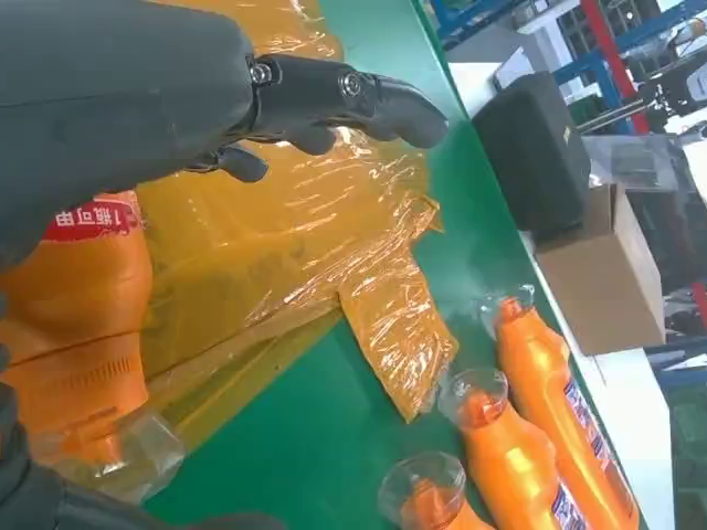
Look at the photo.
### Please tell me the depth of the held bottle as seen from the camera. Don't use digits.
Sixteen centimetres.

